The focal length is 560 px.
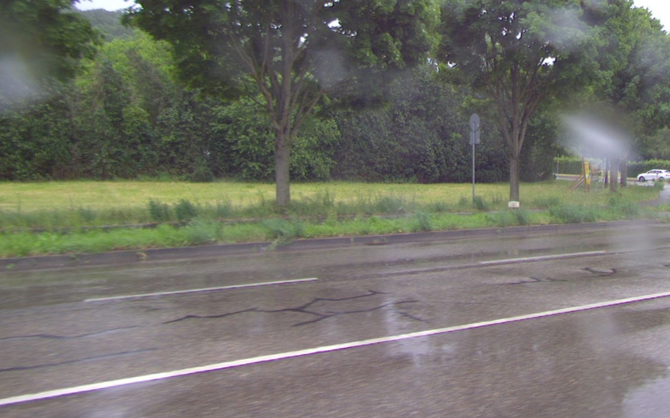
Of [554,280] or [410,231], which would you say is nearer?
[554,280]

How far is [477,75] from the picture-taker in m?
20.5

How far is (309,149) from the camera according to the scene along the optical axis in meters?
46.1

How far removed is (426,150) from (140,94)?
2483cm

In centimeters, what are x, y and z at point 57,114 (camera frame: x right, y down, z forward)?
(-1946, -658, 4289)

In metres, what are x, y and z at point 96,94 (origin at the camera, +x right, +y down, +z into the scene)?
(-17.49, -8.28, 44.34)

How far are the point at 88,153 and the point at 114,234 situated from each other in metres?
37.3

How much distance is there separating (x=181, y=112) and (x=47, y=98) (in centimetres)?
879

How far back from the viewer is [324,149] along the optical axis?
4808 centimetres

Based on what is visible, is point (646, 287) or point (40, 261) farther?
point (40, 261)

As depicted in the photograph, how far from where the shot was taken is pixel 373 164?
161 feet

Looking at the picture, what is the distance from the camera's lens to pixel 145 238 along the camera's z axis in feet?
35.8

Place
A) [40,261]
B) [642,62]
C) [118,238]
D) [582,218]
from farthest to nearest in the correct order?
[642,62] > [582,218] > [118,238] > [40,261]

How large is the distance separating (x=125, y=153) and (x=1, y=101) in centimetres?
837

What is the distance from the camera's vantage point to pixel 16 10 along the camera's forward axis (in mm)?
12856

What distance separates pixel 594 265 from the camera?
8616 mm

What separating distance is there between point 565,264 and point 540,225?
5.94 metres

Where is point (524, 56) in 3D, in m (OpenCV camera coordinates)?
(6.76, -5.23, 19.28)

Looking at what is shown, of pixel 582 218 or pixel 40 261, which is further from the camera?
pixel 582 218

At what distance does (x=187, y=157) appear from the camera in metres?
45.2

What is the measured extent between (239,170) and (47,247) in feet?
117

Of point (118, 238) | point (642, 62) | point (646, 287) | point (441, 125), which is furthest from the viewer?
point (441, 125)

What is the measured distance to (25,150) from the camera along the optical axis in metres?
41.9
